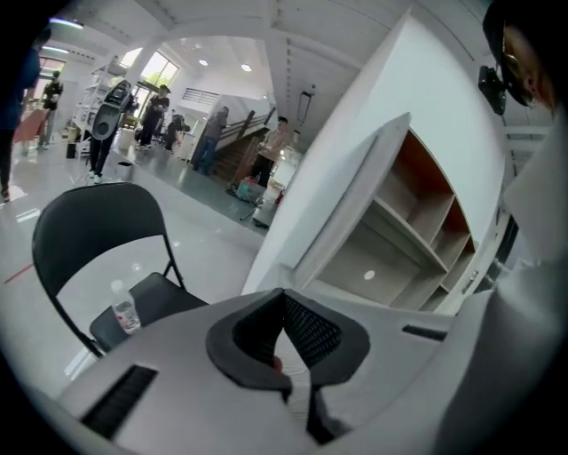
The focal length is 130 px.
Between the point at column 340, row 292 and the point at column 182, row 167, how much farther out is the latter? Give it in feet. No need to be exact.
7
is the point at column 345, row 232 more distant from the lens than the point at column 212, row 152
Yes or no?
No
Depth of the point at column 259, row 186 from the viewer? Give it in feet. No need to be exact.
8
